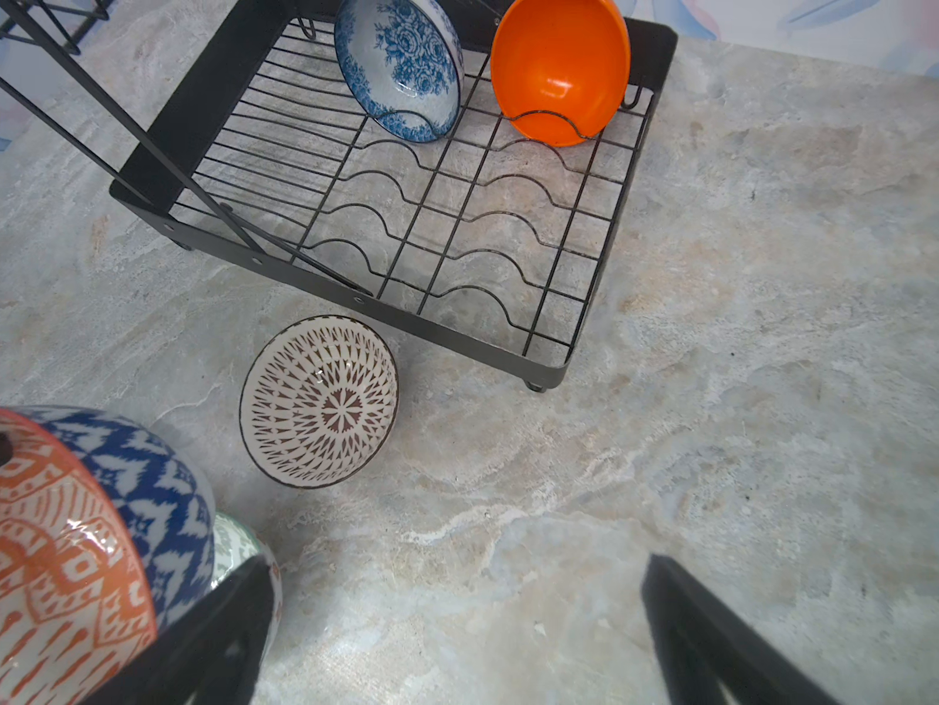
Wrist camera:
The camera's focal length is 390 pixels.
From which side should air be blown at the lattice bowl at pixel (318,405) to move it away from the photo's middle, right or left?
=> Right
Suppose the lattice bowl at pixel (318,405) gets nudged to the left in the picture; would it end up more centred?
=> No
